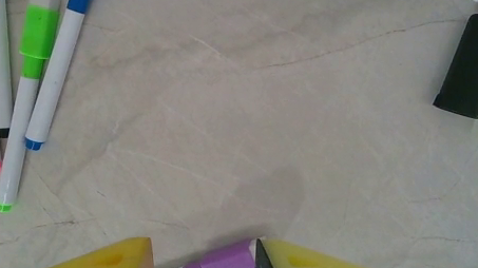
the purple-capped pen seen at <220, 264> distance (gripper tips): 4 in
